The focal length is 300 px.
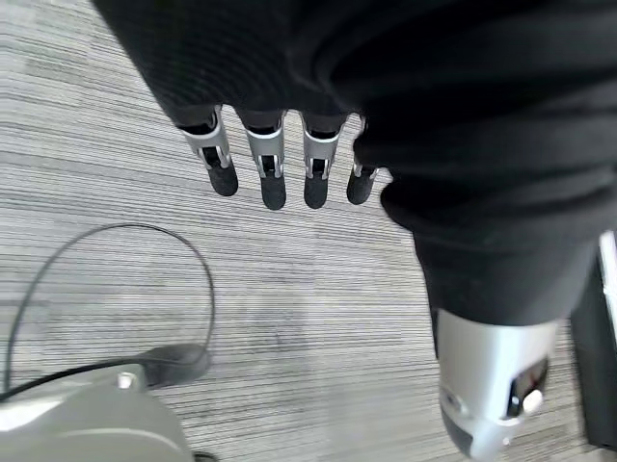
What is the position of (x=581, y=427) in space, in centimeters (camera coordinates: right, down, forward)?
(68.3, 46.1, 76.6)

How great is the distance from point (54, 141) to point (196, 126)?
1.713ft

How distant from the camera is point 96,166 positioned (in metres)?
0.484

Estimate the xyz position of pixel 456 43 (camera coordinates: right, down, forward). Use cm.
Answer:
(2.1, -3.0, 4.5)

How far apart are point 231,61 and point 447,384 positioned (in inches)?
3.86

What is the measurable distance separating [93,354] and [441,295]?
0.539m

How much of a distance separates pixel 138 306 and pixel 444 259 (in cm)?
52.1

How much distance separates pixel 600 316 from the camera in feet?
2.742

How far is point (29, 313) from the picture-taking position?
1.409 feet

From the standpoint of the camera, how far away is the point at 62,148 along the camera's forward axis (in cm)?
47.2

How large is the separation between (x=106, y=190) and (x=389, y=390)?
62.5cm

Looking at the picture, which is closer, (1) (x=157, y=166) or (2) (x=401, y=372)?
(1) (x=157, y=166)

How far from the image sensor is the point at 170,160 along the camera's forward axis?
0.523 metres

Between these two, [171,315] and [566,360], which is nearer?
[171,315]

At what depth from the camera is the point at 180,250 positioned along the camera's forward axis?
0.510 metres

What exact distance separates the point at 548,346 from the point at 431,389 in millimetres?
659

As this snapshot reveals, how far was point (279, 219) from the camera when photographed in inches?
22.73

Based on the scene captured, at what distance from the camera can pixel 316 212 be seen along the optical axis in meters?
0.606

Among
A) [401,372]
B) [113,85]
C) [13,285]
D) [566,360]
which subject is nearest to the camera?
[13,285]

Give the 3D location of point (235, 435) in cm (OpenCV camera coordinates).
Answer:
(-13.3, 31.4, 50.7)

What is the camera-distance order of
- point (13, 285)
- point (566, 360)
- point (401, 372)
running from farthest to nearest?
point (566, 360) > point (401, 372) > point (13, 285)

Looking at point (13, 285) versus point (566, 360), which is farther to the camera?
point (566, 360)

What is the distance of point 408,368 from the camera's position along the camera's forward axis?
0.624 metres
